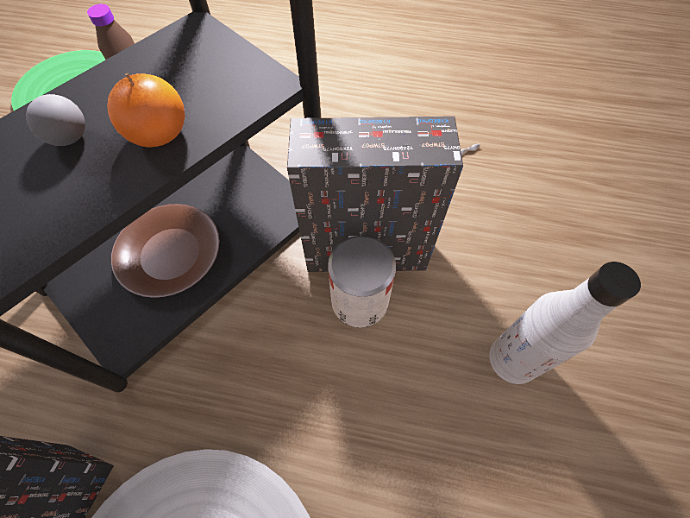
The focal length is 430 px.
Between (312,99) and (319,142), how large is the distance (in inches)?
2.31

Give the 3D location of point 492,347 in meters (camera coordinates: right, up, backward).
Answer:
(0.179, -0.107, -0.518)

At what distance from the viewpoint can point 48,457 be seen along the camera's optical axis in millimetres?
384

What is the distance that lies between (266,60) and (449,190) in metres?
0.229

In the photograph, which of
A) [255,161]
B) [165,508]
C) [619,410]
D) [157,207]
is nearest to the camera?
[165,508]

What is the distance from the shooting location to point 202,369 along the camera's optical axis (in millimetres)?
521

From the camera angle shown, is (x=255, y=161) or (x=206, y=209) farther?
(x=255, y=161)

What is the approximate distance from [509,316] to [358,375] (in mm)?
208

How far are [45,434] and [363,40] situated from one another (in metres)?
0.784

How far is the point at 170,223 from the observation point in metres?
0.593

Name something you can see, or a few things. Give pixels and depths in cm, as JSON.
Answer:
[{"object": "box", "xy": [373, 183], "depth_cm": 41.0}, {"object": "bottle", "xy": [561, 324], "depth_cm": 37.3}, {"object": "plate", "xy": [165, 250], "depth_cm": 57.8}, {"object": "ball", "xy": [55, 120], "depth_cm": 35.7}]

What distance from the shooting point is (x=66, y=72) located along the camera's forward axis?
2.502 feet

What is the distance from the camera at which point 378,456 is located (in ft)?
1.560

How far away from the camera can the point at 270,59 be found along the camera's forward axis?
0.441 m

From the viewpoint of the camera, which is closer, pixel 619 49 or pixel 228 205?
pixel 228 205

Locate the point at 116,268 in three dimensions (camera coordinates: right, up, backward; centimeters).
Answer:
(-29.4, -1.2, -55.0)

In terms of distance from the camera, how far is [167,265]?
567 mm

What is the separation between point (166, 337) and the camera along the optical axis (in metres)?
0.526
